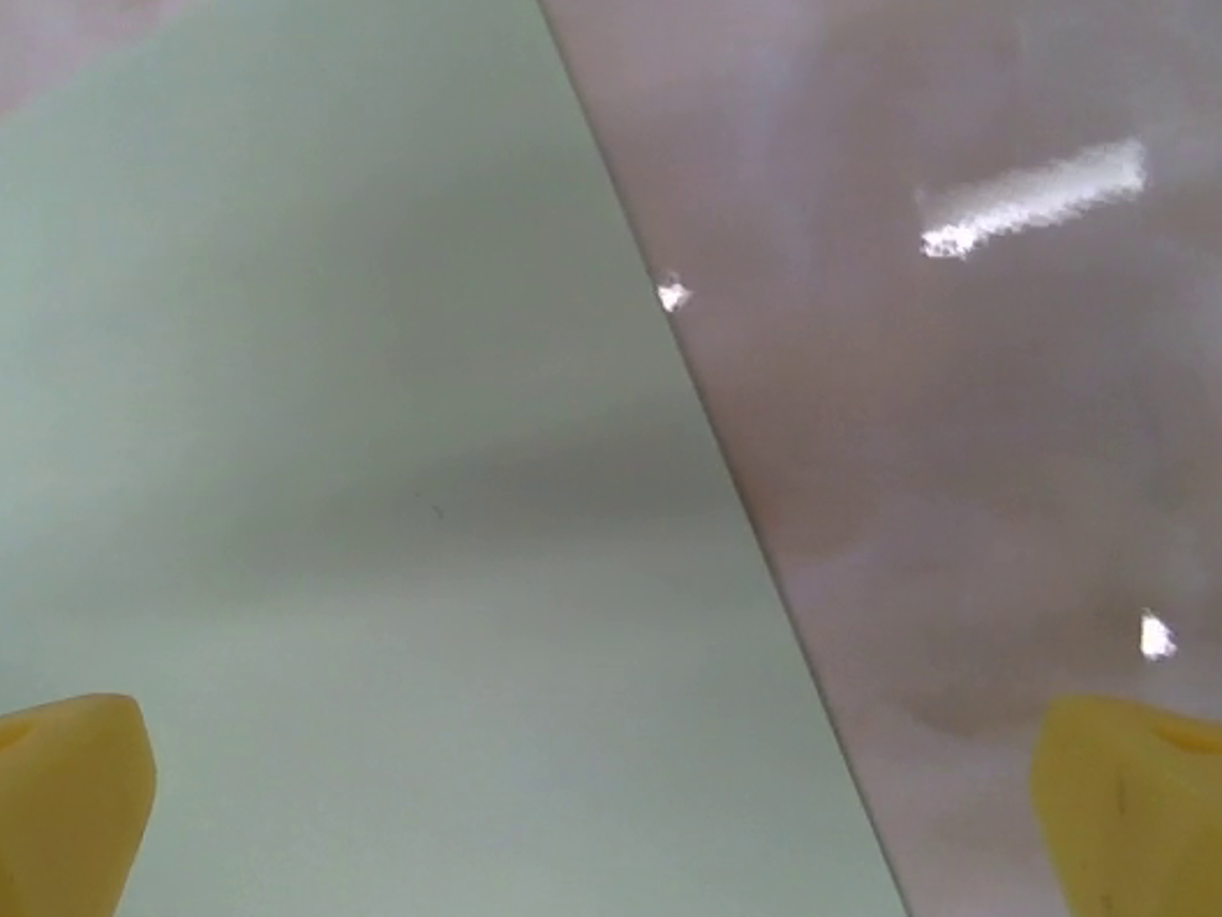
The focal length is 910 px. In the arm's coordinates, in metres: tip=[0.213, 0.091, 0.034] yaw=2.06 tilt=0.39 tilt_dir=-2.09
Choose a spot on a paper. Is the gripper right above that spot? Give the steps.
Paper: pixel (276, 419)
Going straight down, the gripper lands at: (633, 645)
Error right in the image ~ -0.050 m
Error up in the image ~ 0.028 m
Image right, in the arm's axes = (cos(yaw), sin(yaw)) = (cos(2.06), sin(2.06)) = (-0.470, 0.883)
Image up, in the arm's axes = (-sin(yaw), cos(yaw)) = (-0.883, -0.470)
Move = error right * image right + error up * image up = -0.050 * (-0.470, 0.883) + 0.028 * (-0.883, -0.470) = (-0.001, -0.057) m
New position = tip + move = (0.213, 0.091) + (-0.001, -0.057) = (0.212, 0.034) m
Distance to move = sqrt((-0.001)**2 + (-0.057)**2) = 0.057 m
Lined up (within 0.02 m)? 0.057 >= 0.02, so no
